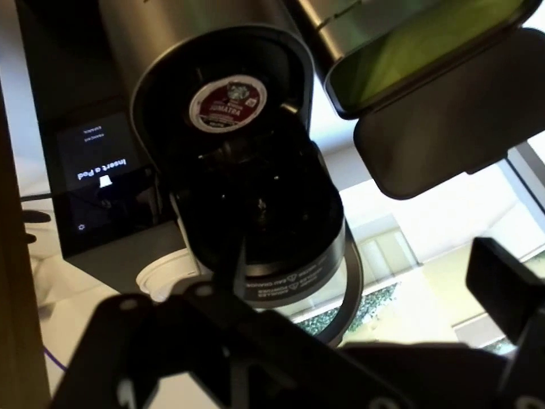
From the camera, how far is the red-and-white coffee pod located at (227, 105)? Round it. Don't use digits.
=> Twenty-seven centimetres.
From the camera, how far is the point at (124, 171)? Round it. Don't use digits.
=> Thirty-two centimetres.
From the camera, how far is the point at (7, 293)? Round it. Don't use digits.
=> Thirty-seven centimetres.
